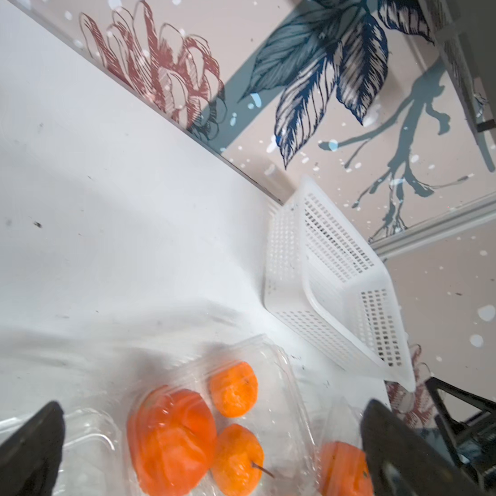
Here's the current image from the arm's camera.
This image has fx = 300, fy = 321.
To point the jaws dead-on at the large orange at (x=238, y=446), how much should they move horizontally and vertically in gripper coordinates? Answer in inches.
Move 1.1 inches to the right and 8.9 inches down.
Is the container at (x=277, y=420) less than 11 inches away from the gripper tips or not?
no
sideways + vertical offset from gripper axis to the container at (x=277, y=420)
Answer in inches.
The alignment correction needed for the container at (x=277, y=420) in the tool frame is 3.6 inches to the right and 12.0 inches down.
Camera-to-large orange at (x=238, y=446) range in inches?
I'd say 12.1 inches.
